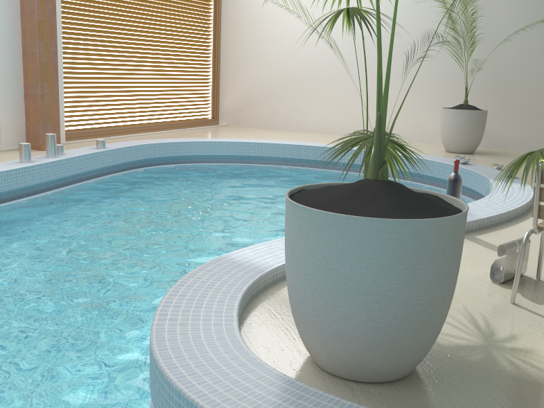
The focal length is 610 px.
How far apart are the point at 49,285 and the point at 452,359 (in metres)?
2.49

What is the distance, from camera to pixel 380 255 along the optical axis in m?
1.99

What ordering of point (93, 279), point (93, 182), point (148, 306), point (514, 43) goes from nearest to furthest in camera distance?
point (148, 306)
point (93, 279)
point (93, 182)
point (514, 43)

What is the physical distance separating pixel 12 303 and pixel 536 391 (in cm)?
273

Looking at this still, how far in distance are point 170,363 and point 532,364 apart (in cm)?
141

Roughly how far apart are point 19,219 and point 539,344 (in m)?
4.31

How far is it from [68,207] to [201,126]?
19.9 ft

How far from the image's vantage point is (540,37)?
9.37 metres

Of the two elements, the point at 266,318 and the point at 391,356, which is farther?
the point at 266,318

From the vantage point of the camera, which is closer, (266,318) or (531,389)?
(531,389)

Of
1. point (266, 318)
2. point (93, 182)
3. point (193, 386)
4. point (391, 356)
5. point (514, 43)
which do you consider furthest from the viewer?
point (514, 43)

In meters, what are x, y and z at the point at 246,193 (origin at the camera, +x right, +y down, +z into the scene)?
(-0.29, -0.12, 6.86)

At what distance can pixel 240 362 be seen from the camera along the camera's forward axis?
7.11ft

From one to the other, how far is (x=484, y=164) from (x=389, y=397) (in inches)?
256

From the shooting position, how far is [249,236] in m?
5.09

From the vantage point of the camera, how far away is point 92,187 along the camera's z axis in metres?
6.85

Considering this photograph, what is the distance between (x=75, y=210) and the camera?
18.9 feet

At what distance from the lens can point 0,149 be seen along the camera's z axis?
745cm

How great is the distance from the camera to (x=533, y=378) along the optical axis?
7.63ft

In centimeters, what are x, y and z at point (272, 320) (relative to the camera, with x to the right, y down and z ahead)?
(0, 52, 275)

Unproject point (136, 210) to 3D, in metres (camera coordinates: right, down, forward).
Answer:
(-1.30, 0.07, 5.83)

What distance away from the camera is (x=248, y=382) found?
204 cm

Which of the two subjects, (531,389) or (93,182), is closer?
(531,389)
